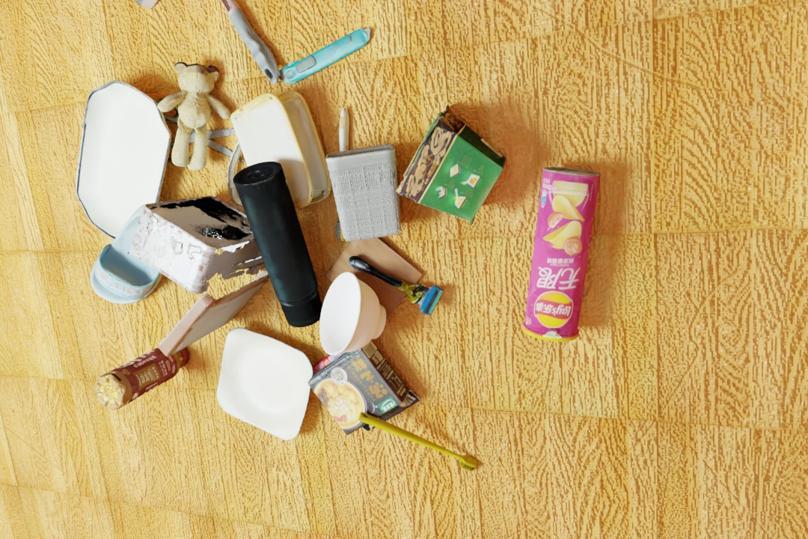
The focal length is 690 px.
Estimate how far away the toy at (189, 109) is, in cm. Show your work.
Edge pixels: (176, 62), (204, 167)
Physical size parallel to the image plane ≈ 16.2 cm
Apparent size = √((204 − 176)² + (167 − 62)²) = 109 px
Distance = focal length × physical size ÷ apparent size = 690 × 16.2 ÷ 109 = 102.6 cm
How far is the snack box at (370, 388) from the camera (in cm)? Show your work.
Edge pixels: (326, 411), (392, 368)
Physical size parallel to the image plane ≈ 11.8 cm
Apparent size = √((392 − 326)² + (411 − 368)²) = 79 px
Distance = focal length × physical size ÷ apparent size = 690 × 11.8 ÷ 79 = 103.1 cm
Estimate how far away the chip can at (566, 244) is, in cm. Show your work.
Edge pixels: (571, 169), (547, 340)
Physical size parallel to the image plane ≈ 21.6 cm
Apparent size = √((571 − 547)² + (340 − 169)²) = 173 px
Distance = focal length × physical size ÷ apparent size = 690 × 21.6 ÷ 173 = 86.2 cm
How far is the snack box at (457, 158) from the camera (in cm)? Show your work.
Edge pixels: (449, 109), (402, 196)
Physical size parallel to the image plane ≈ 12.5 cm
Apparent size = √((449 − 402)² + (196 − 109)²) = 99 px
Distance = focal length × physical size ÷ apparent size = 690 × 12.5 ÷ 99 = 87.1 cm
